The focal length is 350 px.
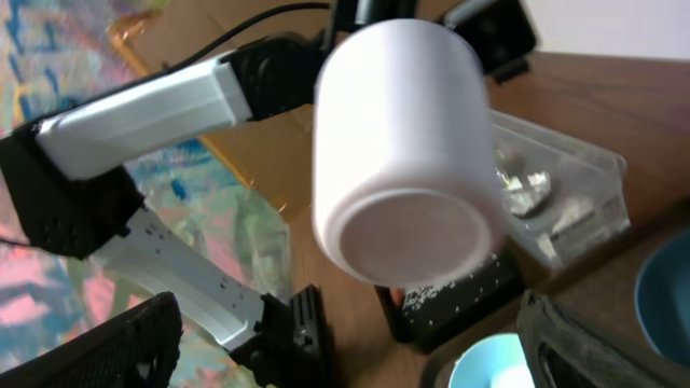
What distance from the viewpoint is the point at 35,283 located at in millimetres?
1039

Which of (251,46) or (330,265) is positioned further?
(330,265)

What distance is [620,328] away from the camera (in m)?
0.346

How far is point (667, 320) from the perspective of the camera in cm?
31.2

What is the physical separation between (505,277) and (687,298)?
174mm

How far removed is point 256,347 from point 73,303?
992mm

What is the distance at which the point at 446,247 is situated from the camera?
0.117 meters

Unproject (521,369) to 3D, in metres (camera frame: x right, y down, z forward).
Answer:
(0.188, 0.185, 0.363)

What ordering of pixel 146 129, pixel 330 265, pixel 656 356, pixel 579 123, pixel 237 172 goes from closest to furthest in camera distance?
pixel 656 356 < pixel 146 129 < pixel 579 123 < pixel 330 265 < pixel 237 172

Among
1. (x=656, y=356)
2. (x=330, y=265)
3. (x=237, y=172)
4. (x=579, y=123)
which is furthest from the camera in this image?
(x=237, y=172)

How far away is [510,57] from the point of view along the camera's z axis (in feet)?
0.689

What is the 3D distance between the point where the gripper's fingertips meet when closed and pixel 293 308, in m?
0.617

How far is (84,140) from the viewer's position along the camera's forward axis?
0.975 feet

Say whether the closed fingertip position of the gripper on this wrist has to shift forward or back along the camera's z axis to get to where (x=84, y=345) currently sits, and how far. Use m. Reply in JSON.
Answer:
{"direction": "back", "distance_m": 0.030}

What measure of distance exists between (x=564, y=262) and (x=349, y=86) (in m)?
0.406

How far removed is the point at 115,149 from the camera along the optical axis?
0.304 metres

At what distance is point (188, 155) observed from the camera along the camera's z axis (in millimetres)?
932

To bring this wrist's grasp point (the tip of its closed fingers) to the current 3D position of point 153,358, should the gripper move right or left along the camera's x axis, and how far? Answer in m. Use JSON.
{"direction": "left", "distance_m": 0.045}

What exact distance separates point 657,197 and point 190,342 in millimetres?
1326

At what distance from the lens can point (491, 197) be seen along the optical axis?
0.106 meters

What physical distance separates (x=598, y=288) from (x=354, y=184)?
1.353 ft

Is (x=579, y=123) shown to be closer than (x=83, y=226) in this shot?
No

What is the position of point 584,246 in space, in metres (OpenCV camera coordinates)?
(0.285, 0.063, 0.407)

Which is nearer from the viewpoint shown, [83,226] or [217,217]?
[83,226]

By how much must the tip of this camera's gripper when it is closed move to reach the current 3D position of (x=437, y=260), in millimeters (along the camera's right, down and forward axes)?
(33, -11, 26)

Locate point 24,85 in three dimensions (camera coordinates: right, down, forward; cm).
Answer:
(-73.4, -24.7, 80.2)

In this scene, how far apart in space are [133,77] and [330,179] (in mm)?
913
